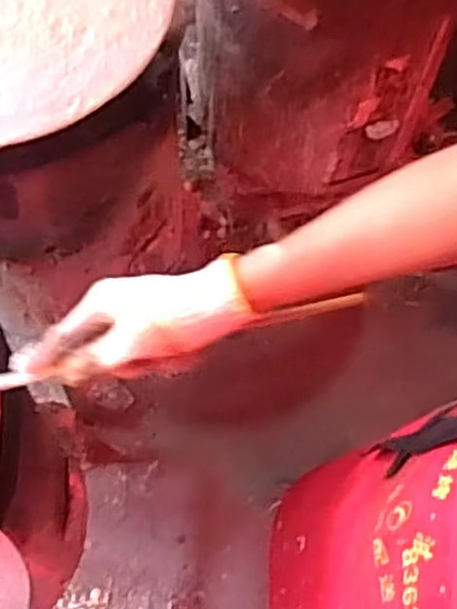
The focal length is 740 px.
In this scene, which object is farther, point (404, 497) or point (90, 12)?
point (90, 12)

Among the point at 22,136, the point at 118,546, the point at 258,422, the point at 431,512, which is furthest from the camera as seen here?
the point at 258,422

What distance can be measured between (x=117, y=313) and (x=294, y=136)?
2.158 feet

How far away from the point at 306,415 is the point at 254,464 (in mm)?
147

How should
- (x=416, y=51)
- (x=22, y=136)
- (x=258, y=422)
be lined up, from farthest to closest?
(x=258, y=422) > (x=416, y=51) > (x=22, y=136)

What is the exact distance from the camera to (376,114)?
1.060m

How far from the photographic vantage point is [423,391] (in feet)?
5.052

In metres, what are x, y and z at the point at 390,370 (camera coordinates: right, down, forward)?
(0.333, 0.137, 1.535)

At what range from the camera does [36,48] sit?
68.6cm

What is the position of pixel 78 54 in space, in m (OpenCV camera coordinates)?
(-0.137, -0.228, 0.684)

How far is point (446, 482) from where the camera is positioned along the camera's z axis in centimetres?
45.6

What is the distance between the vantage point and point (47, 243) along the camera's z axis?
83.8cm

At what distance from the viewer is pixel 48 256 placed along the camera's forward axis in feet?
2.847

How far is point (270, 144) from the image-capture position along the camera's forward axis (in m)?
1.122

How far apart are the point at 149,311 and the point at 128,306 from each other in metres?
0.017

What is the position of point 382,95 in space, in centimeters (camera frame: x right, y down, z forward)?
(20.8, -28.3, 102.0)

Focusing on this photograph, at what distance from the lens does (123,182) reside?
0.819 meters

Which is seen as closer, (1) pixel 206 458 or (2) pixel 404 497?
(2) pixel 404 497

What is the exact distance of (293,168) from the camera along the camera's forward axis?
1.165 m

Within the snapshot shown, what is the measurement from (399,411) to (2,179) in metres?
1.057

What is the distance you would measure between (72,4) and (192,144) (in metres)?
0.943

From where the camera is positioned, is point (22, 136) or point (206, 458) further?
point (206, 458)

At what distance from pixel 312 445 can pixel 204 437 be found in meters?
0.224
